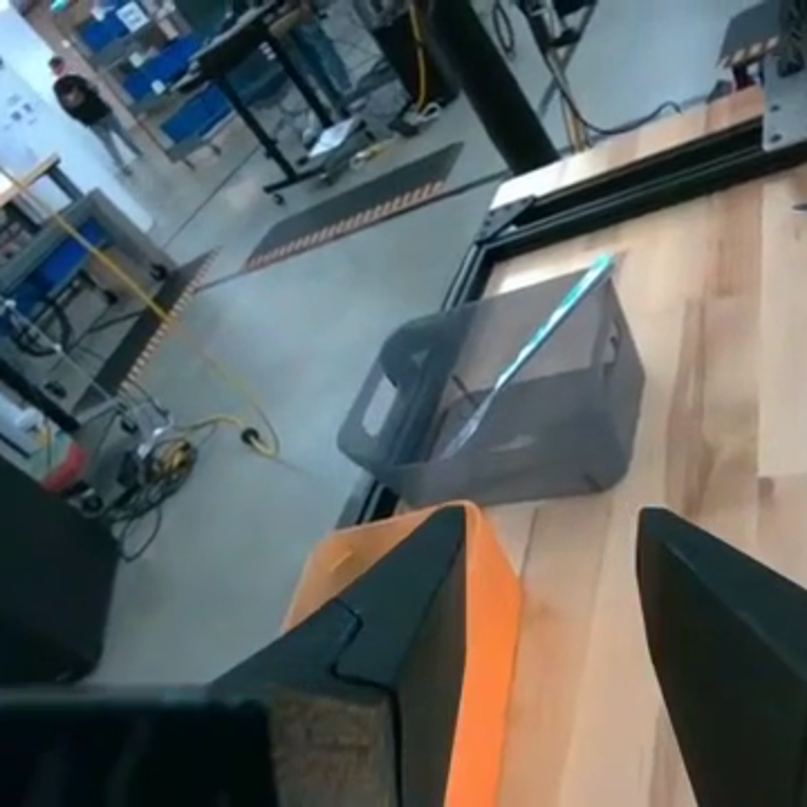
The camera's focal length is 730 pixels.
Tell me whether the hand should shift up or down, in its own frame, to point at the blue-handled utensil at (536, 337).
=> Down
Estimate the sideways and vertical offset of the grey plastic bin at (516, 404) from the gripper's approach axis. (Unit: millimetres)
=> Right by 7 millimetres, then down by 105 millimetres
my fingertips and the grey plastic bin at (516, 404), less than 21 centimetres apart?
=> No
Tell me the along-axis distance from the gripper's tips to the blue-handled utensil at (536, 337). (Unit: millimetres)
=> 394 millimetres
